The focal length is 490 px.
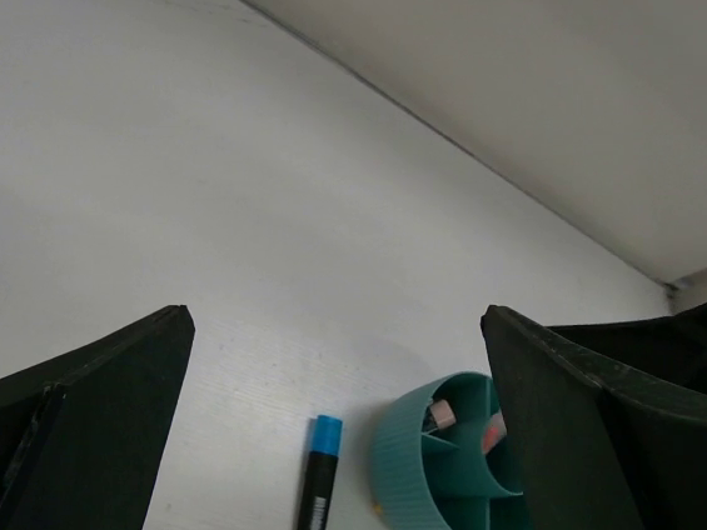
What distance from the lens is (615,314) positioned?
0.806 metres

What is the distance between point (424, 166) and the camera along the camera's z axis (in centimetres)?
70.0

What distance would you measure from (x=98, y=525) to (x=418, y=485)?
12.45 inches

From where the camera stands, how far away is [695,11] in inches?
22.53

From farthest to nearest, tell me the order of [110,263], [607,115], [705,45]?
[607,115], [705,45], [110,263]

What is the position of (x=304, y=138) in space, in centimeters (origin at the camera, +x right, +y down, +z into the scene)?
(-5.9, -15.5, 59.5)

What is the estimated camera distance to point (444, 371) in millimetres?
553

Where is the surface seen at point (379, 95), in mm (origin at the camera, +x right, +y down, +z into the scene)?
(39, -249, 716)

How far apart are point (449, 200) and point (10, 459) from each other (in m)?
0.665

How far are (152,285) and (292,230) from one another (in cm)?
15.9

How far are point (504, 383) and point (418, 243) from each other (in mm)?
497

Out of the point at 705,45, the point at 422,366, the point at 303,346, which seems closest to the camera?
the point at 303,346

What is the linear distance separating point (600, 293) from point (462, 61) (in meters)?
0.441

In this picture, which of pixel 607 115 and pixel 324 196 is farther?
pixel 607 115

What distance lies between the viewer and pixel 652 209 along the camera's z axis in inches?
32.54

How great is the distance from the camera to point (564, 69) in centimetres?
66.1

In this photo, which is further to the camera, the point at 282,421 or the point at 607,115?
the point at 607,115

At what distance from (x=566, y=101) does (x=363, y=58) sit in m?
0.301

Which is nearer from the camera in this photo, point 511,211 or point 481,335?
point 481,335

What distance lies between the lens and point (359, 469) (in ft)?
1.469

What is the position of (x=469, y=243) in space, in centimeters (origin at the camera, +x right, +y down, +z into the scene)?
(16.2, -3.0, 68.0)

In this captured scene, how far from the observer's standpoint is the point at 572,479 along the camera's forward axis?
9.1cm

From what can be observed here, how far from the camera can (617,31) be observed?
608mm
